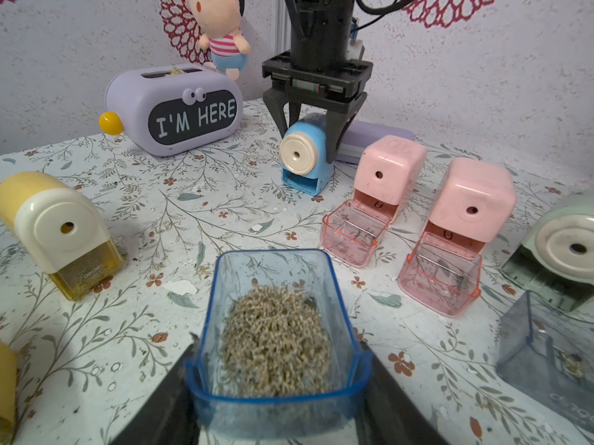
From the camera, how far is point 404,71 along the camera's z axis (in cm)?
54.3

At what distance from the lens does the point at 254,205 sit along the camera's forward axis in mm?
314

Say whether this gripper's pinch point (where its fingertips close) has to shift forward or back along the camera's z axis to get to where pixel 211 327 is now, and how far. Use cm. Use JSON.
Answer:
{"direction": "forward", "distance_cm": 1.9}

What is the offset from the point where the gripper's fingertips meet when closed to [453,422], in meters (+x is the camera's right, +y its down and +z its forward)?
(0.105, 0.069, 0.072)

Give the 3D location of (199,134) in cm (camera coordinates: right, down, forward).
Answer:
(-16.4, -13.8, 40.4)

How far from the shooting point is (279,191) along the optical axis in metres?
0.341

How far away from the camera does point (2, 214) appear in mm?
160

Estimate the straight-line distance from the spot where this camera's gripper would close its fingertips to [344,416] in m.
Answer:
0.027

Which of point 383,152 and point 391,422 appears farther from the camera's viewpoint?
point 383,152

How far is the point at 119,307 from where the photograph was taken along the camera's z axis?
196mm

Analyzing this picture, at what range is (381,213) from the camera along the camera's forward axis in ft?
1.022

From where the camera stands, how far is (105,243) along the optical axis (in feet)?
0.650

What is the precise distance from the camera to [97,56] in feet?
1.425

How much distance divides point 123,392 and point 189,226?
15.5 centimetres

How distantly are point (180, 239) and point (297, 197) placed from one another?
0.506ft

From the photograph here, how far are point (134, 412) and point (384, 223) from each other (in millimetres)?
282

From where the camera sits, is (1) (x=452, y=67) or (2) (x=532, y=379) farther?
(1) (x=452, y=67)

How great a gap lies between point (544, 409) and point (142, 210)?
1.268 ft

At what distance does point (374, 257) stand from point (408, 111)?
434 mm

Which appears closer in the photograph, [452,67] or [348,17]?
[348,17]

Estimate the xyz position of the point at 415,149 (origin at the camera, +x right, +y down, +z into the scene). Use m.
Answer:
(0.126, -0.073, 0.277)

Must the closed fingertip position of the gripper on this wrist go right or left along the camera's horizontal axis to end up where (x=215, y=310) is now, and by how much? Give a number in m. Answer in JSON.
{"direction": "left", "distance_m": 0.033}

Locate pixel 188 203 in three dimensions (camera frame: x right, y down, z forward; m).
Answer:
(-0.137, -0.022, 0.303)

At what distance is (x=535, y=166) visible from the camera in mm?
469

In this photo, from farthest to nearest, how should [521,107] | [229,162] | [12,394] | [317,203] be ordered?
[521,107] → [229,162] → [317,203] → [12,394]

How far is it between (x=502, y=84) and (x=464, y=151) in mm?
113

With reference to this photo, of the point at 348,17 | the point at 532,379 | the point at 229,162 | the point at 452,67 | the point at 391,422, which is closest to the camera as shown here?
the point at 391,422
